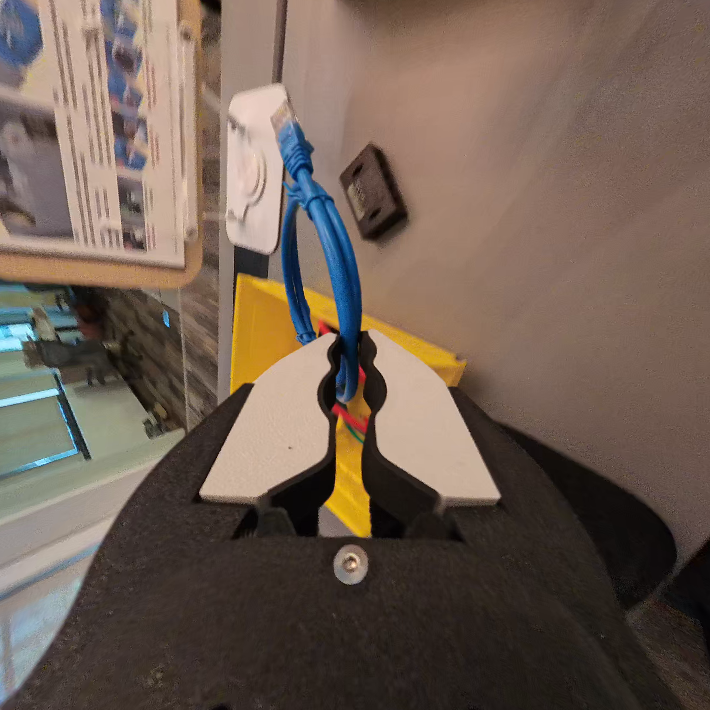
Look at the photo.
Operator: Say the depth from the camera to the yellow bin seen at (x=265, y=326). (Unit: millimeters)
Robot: 449 millimeters
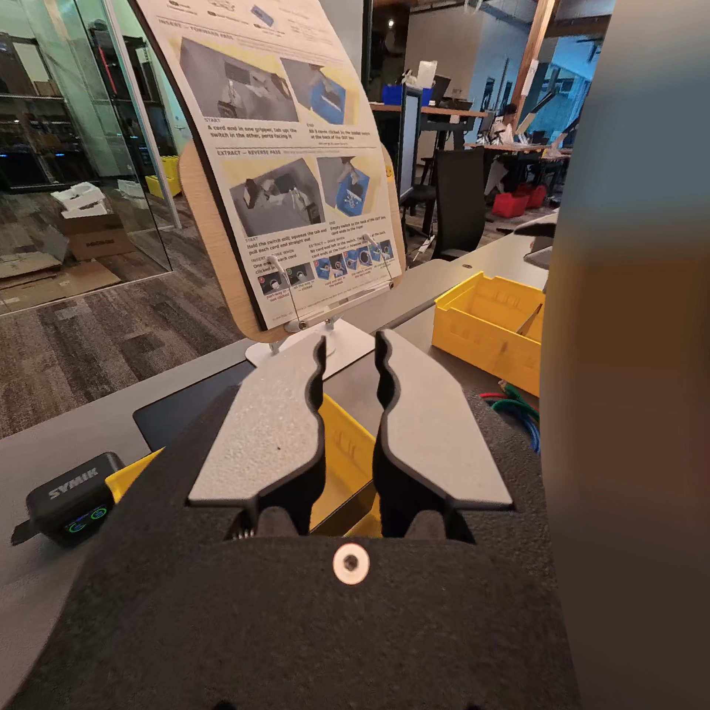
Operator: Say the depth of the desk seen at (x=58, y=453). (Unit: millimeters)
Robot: 389 millimeters
